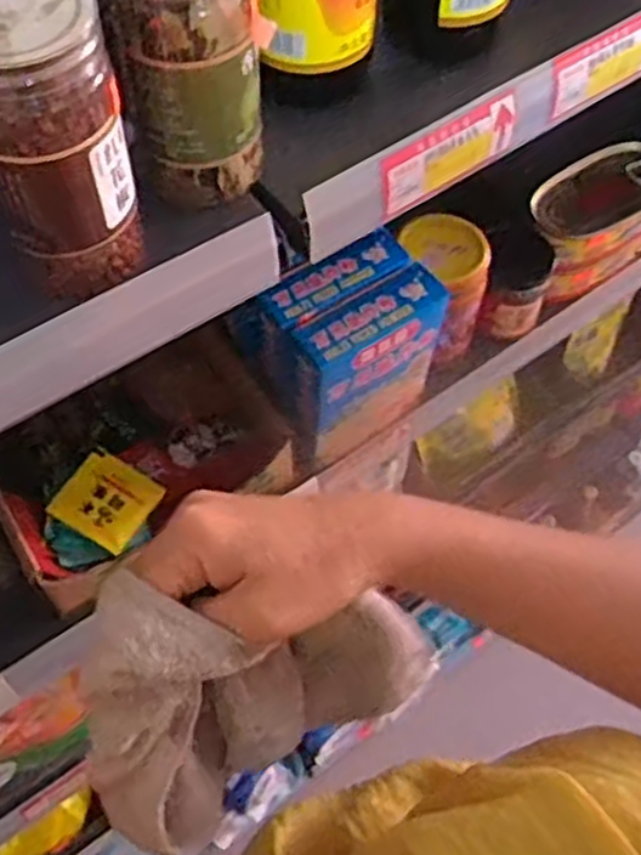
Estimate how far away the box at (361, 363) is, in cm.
60.7
